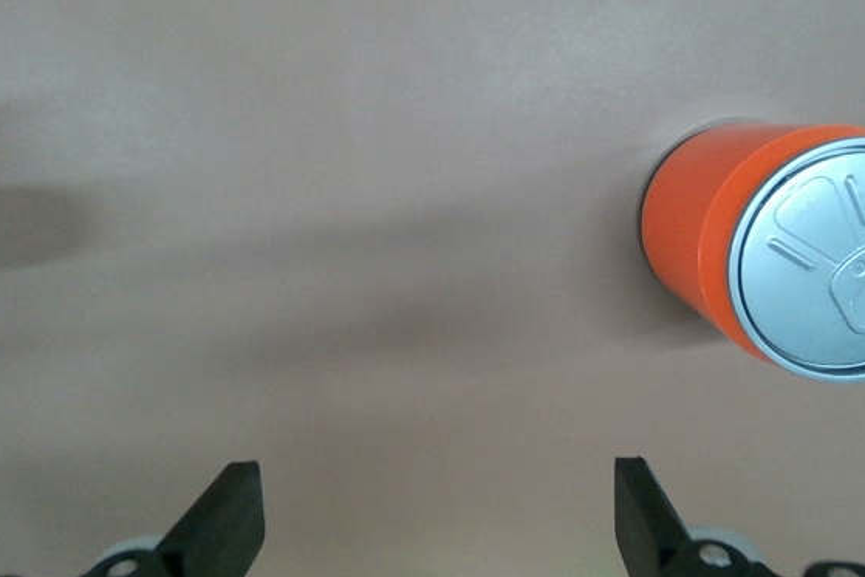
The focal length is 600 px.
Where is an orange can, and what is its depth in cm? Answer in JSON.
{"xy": [776, 225], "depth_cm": 38.5}
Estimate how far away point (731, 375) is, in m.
0.62
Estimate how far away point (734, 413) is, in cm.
63.1
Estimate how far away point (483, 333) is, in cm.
61.9
